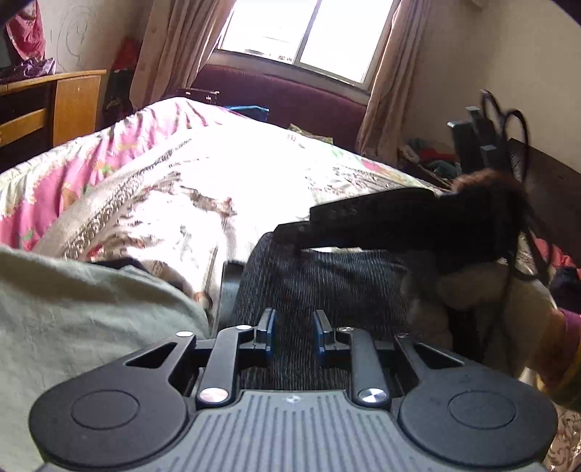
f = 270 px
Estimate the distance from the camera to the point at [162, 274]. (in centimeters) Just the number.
23.6
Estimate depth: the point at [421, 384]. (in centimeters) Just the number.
6.2
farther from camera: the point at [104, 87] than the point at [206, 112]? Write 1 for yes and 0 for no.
1
